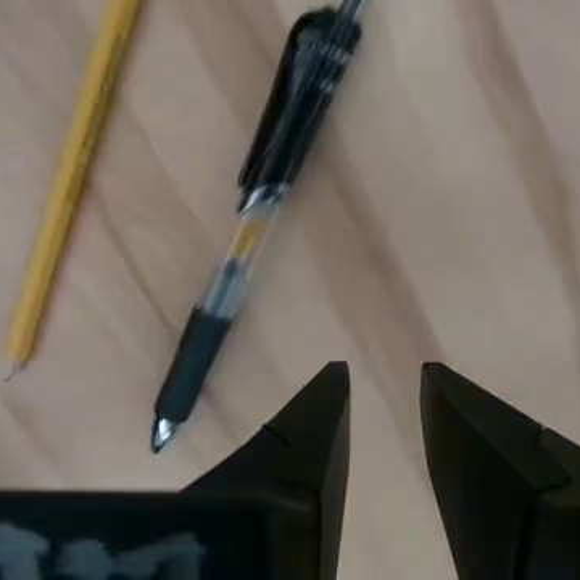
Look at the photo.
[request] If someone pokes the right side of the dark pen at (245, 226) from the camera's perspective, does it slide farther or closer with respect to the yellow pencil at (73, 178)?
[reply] closer
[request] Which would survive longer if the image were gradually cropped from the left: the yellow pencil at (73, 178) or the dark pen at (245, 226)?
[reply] the dark pen
